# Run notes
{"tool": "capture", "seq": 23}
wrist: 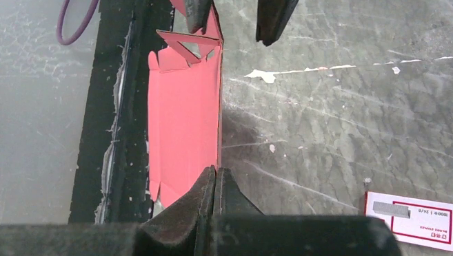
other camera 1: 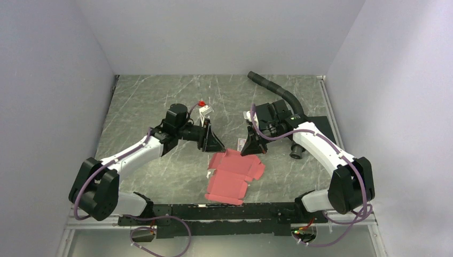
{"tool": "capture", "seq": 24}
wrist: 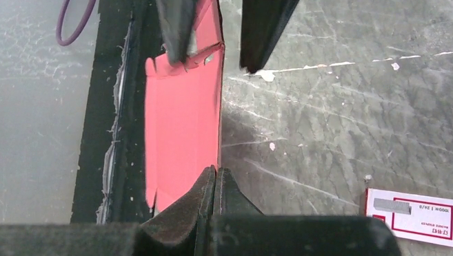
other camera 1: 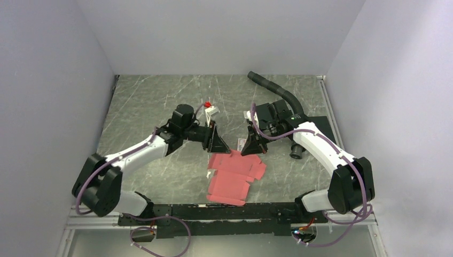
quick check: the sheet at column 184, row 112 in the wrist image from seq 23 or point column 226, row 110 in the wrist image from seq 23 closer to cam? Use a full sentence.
Measured from the camera, the closer of the sheet at column 184, row 112 in the wrist image from seq 23 and point column 226, row 110 in the wrist image from seq 23 is the sheet at column 184, row 112 in the wrist image from seq 23.
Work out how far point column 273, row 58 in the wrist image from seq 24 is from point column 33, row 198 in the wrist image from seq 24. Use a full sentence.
Between point column 273, row 58 in the wrist image from seq 24 and point column 33, row 198 in the wrist image from seq 24, the distance is 36.0 cm.
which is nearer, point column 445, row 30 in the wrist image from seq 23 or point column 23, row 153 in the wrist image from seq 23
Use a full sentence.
Of point column 445, row 30 in the wrist image from seq 23 and point column 23, row 153 in the wrist image from seq 23, nearest the camera position is point column 445, row 30 in the wrist image from seq 23.
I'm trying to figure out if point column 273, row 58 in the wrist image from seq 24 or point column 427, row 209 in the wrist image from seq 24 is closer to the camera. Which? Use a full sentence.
Looking at point column 273, row 58 in the wrist image from seq 24 and point column 427, row 209 in the wrist image from seq 24, what sits nearer the lens is point column 427, row 209 in the wrist image from seq 24.
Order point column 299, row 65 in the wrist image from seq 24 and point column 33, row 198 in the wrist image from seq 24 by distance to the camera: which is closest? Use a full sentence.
Between point column 33, row 198 in the wrist image from seq 24 and point column 299, row 65 in the wrist image from seq 24, the nearer to the camera turns out to be point column 299, row 65 in the wrist image from seq 24.
